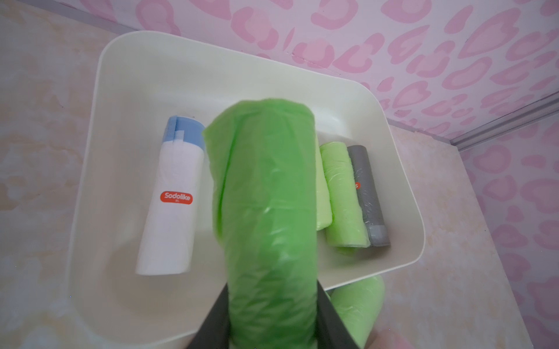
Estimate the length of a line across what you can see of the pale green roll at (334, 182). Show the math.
Physical size ≈ 13.6 cm
Opposite edges: (325, 143), (349, 246)
Size in pixels = √((349 - 325)² + (246 - 143)²) = 106 px
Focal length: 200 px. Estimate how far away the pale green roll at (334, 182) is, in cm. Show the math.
Depth = focal length × physical size / size in pixels = 200 × 13.6 / 106 = 25.7 cm
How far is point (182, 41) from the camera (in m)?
0.208
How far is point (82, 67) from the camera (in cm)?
23.4
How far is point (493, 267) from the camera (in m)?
0.427
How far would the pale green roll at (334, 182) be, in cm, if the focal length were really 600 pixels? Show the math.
Depth = focal length × physical size / size in pixels = 600 × 13.6 / 106 = 77.0 cm
